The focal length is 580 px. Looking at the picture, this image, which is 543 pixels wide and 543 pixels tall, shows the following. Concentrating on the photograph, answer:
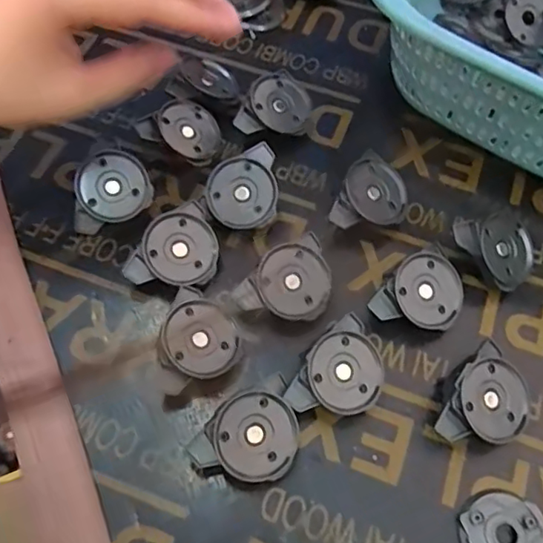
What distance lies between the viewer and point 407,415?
0.311 meters

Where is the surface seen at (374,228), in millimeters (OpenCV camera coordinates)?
(64, -27, 358)

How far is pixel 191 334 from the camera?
1.004 ft

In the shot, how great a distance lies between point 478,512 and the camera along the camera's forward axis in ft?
0.932

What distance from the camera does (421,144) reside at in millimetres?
397

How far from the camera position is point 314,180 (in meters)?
0.380

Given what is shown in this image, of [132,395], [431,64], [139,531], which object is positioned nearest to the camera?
[139,531]

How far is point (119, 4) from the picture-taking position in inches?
10.13

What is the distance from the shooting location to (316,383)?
294 millimetres

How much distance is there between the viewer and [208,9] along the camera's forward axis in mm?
268

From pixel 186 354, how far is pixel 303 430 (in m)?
0.073

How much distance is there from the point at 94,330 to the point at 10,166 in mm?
133

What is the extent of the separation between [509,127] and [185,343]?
23.0cm

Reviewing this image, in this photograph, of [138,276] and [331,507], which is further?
[138,276]

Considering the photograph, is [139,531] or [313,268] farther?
[313,268]

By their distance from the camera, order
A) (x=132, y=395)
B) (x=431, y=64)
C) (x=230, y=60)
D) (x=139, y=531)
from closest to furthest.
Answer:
(x=139, y=531) < (x=132, y=395) < (x=431, y=64) < (x=230, y=60)

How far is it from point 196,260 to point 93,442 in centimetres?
11.3

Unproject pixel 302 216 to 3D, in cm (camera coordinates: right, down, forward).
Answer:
(2.0, -3.5, 36.8)

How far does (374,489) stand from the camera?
294mm

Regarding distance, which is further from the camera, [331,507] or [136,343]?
[136,343]

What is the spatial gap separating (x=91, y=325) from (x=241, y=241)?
0.332ft

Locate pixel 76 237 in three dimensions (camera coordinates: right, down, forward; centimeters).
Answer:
(-12.0, -2.1, 35.4)

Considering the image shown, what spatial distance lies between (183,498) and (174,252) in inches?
5.22
